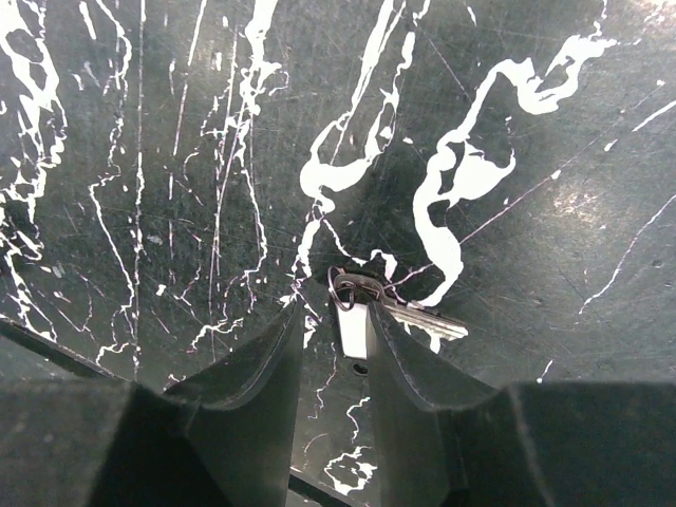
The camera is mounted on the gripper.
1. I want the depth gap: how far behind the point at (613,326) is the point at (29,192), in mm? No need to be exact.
63 mm
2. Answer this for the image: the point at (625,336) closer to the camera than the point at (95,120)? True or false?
true
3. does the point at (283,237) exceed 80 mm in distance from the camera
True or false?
true
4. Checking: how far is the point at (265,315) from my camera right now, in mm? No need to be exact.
186 mm
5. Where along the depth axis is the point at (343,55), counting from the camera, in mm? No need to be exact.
122 mm
